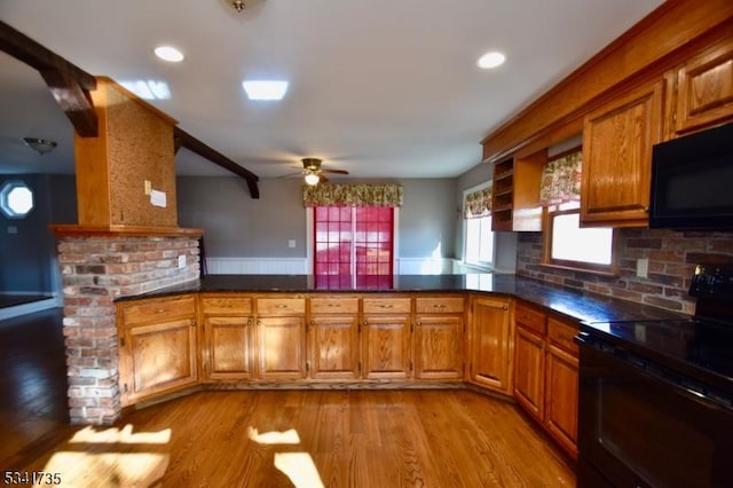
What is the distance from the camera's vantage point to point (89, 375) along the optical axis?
2.23 m

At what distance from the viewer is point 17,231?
5.58m

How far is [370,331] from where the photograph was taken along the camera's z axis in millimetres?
2676

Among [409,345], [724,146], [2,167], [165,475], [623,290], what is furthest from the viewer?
[2,167]

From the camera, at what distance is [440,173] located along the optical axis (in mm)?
5289

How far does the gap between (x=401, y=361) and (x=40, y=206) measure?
6.95 metres

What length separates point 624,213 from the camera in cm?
168

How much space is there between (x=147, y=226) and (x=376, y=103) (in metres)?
2.10

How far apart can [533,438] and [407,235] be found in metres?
3.95

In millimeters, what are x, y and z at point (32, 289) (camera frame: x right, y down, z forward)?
(-5955, 807, 5598)

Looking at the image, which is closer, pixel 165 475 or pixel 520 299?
pixel 165 475

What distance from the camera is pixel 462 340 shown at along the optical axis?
2.69m

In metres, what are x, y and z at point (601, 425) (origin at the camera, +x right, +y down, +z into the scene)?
(1.02, 0.78, 1.35)

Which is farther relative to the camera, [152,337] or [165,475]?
[152,337]

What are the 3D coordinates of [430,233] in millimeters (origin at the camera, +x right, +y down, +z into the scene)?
(1164, -199, 5746)

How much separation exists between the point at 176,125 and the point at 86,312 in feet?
5.86

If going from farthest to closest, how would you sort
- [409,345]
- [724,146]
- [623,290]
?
[409,345]
[623,290]
[724,146]

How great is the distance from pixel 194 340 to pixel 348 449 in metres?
1.57

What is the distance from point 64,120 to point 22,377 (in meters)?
2.39

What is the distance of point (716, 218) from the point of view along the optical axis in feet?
3.77

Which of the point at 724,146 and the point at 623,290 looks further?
the point at 623,290

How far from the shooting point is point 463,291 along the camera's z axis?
2.64 meters

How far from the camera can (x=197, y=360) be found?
8.68 ft
